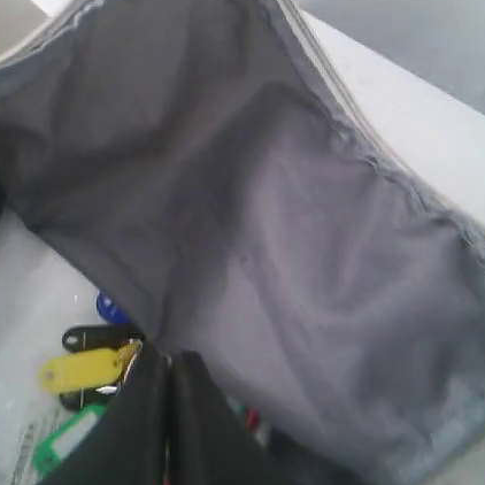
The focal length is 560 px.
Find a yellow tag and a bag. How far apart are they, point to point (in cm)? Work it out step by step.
Yellow tag: at (93, 368), depth: about 32.6 cm
Bag: at (200, 164), depth: about 34.7 cm
Offset across the image: about 13.6 cm
Depth offset = 34.7 - 32.6 = 2.1 cm
Distance = sqrt(offset across the image^2 + depth offset^2) = sqrt(13.6^2 + 2.1^2) = 13.8 cm
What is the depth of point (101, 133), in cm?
32.6
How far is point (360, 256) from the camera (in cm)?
27.9
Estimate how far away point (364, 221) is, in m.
0.289
